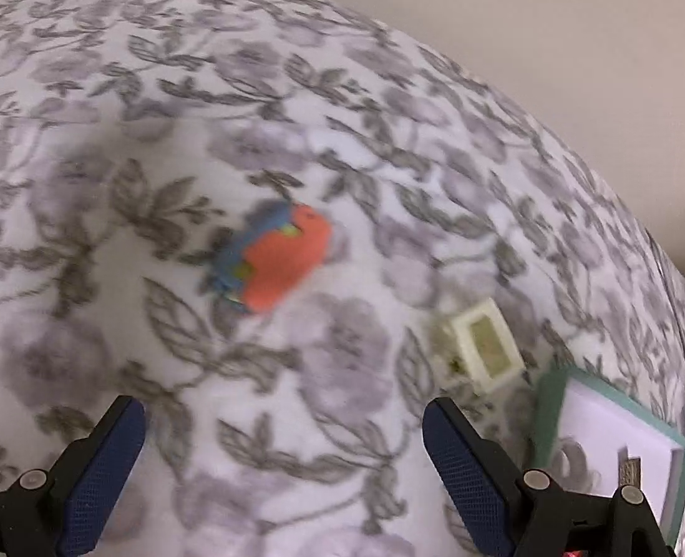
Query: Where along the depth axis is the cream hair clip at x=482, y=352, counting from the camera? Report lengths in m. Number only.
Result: 0.220
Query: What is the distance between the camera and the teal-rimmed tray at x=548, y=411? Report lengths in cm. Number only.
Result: 22.6
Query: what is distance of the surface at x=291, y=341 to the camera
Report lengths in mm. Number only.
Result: 210
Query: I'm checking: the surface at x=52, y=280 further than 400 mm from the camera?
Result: no
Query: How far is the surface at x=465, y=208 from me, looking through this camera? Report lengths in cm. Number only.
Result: 29.0
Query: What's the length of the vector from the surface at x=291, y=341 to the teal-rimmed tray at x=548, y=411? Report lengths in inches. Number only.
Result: 7.2
